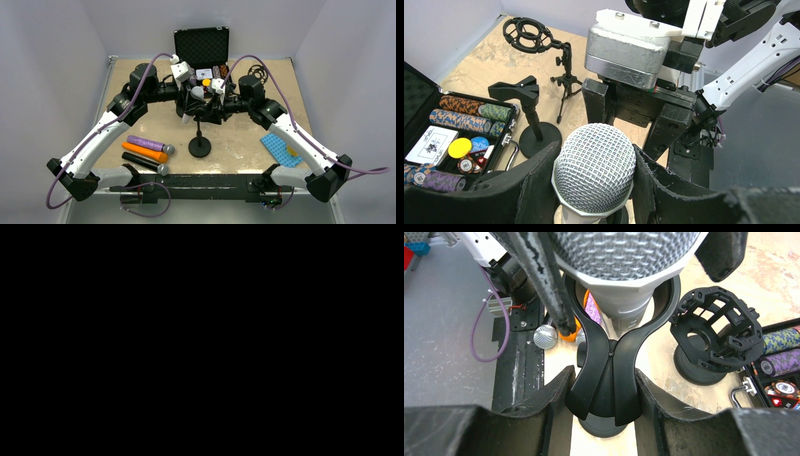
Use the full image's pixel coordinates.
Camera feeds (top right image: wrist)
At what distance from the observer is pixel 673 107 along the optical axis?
146 mm

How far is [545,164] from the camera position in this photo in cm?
10.7

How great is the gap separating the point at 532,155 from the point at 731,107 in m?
0.64

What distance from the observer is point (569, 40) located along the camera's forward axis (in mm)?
754

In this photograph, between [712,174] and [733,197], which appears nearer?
[733,197]

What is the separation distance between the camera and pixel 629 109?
0.602 ft

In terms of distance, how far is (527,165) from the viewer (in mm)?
97

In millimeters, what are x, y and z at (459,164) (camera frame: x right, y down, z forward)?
(-338, 118, 460)

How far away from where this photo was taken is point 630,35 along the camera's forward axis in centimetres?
10.2

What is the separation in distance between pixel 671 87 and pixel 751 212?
128 mm

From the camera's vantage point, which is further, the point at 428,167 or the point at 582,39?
the point at 582,39

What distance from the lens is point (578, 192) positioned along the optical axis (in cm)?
10.4

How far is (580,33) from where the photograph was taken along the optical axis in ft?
2.63

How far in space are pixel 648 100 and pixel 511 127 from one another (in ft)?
1.48

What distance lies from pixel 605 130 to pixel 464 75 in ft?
2.24

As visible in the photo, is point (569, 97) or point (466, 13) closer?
point (569, 97)

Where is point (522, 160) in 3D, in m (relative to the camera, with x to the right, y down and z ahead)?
(-0.208, 0.117, 0.503)
